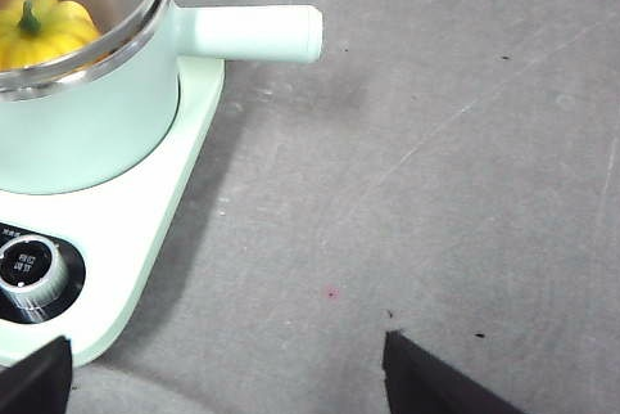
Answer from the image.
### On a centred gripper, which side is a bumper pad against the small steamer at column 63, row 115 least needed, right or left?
right

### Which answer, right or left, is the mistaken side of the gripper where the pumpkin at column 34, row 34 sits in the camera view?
right

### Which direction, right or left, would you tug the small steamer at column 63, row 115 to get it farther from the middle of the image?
left

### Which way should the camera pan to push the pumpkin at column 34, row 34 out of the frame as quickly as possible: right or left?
right

